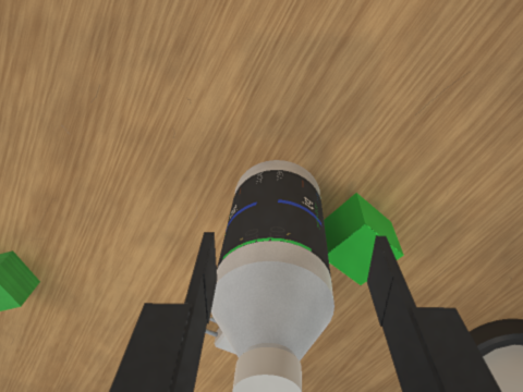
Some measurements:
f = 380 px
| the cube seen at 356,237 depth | 260mm |
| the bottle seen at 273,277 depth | 183mm |
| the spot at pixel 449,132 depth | 258mm |
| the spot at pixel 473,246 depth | 309mm |
